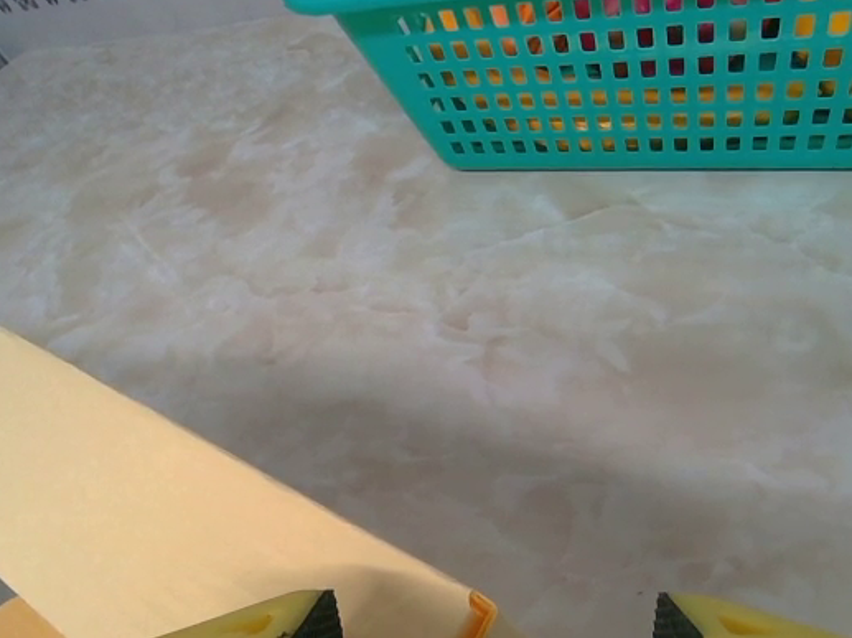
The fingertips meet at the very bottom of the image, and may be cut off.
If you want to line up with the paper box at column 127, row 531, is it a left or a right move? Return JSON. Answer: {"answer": "left"}
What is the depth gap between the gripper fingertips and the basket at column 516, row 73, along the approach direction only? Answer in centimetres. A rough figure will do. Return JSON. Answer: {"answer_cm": 23}
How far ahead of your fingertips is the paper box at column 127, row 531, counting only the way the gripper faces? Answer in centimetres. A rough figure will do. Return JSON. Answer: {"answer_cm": 2}
